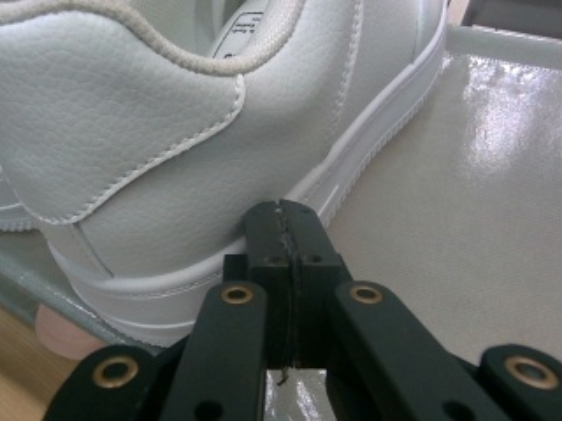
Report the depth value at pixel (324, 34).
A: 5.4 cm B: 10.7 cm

B

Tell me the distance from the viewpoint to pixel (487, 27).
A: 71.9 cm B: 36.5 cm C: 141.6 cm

C

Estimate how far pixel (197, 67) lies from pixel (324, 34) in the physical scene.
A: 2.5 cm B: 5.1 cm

B

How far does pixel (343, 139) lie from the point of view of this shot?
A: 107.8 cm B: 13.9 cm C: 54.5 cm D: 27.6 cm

B

